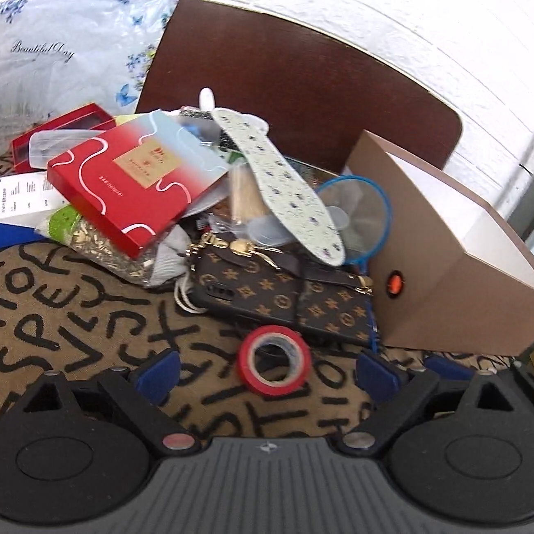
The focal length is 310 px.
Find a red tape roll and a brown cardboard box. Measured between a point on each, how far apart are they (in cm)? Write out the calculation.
Red tape roll: at (284, 338), depth ~ 19.4 cm
Brown cardboard box: at (476, 291), depth ~ 21.1 cm
Difference in the image plane ~ 16.5 cm
Depth difference = 21.1 - 19.4 = 1.7 cm
Total distance = sqrt(difference in the image plane**2 + depth difference**2) = sqrt(16.5**2 + 1.7**2) = 16.6 cm
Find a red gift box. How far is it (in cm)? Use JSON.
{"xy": [132, 178], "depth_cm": 19.9}
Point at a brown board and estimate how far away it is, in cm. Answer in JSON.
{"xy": [318, 89], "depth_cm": 37.3}
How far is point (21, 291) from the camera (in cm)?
16.7
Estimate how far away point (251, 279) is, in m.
0.219
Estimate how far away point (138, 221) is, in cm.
18.7
